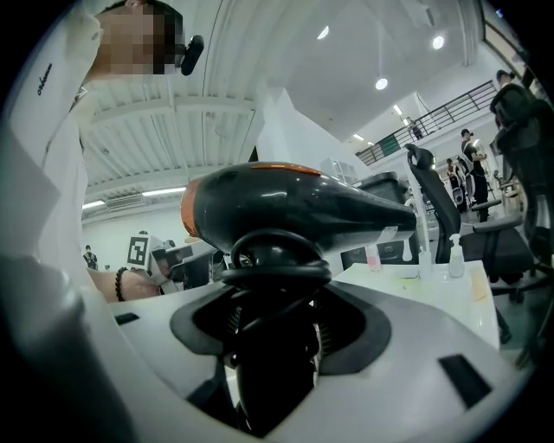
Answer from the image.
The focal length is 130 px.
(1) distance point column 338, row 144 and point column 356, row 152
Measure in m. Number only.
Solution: 3.80
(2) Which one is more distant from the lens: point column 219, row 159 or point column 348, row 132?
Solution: point column 348, row 132
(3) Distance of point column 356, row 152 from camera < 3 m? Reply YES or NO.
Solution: NO.
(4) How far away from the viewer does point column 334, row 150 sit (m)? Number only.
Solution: 3.07
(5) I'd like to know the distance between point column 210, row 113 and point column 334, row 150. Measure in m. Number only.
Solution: 2.95
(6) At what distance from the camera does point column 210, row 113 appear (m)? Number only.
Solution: 1.53
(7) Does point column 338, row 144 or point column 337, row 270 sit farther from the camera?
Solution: point column 338, row 144
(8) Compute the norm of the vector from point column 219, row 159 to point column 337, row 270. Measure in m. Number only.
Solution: 3.15
